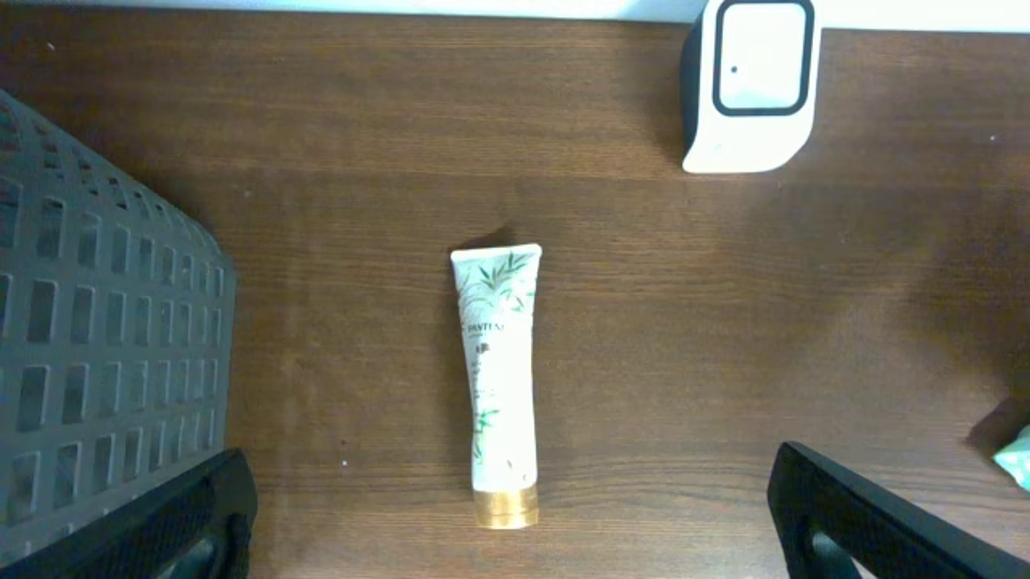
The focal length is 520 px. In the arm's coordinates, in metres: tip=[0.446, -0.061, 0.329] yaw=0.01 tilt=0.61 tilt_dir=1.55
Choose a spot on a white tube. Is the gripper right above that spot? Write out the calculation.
White tube: pixel (501, 378)
Going straight down, the gripper lands at: (506, 395)
Offset right in the picture ≈ -0.004 m
Offset up in the picture ≈ 0.013 m
Picture right, in the arm's axes = (cos(yaw), sin(yaw)) = (cos(0.01), sin(0.01)) = (1.000, 0.010)
Picture up, in the arm's axes = (-sin(yaw), cos(yaw)) = (-0.010, 1.000)
Move = offset right × picture right + offset up × picture up = -0.004 × (1.000, 0.010) + 0.013 × (-0.010, 1.000) = (-0.004, 0.013) m
New position = tip + move = (0.446, -0.061) + (-0.004, 0.013) = (0.442, -0.048) m
Distance to move = √((-0.004)² + 0.013²) = 0.014 m
Lined up (within 0.02 m)? 0.014 < 0.02, so yes
